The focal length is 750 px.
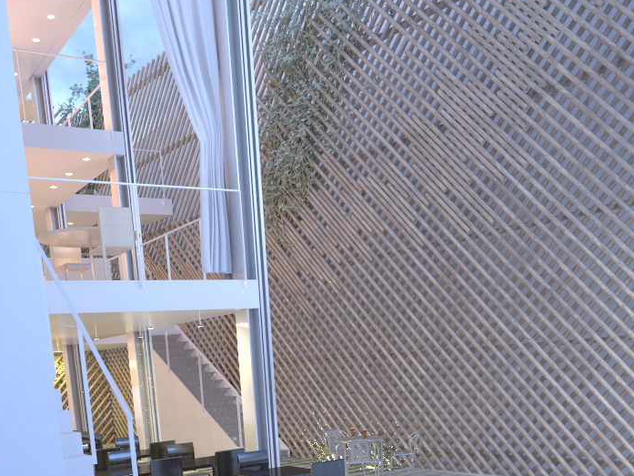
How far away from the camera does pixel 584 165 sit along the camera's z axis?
204 inches

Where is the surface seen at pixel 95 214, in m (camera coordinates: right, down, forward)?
(-2.33, -0.24, 8.36)

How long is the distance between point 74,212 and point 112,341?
133 centimetres

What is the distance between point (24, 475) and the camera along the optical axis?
6.39 ft

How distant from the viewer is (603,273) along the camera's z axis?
4.97m

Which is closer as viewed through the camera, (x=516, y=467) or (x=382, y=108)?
(x=516, y=467)

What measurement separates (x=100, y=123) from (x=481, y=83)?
226 inches

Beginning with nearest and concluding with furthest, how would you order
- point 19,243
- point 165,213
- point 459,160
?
point 19,243, point 459,160, point 165,213

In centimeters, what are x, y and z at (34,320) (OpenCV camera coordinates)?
(-77, 21, 206)

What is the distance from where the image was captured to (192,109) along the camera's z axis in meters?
4.77

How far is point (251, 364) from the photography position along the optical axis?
4572 mm

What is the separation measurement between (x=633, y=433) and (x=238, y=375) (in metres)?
4.21

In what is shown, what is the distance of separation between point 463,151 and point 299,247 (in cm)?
183

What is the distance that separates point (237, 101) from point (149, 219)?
4.26 metres

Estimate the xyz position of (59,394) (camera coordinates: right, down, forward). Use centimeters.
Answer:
(-113, 64, 323)

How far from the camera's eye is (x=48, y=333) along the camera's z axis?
11.1 ft

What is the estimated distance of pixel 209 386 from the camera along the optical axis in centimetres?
771

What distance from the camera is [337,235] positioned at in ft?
22.0

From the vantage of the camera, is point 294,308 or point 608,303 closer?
point 608,303

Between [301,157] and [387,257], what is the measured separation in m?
1.20

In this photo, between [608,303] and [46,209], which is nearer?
[608,303]

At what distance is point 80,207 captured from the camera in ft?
26.8

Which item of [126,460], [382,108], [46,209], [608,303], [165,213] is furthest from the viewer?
[165,213]
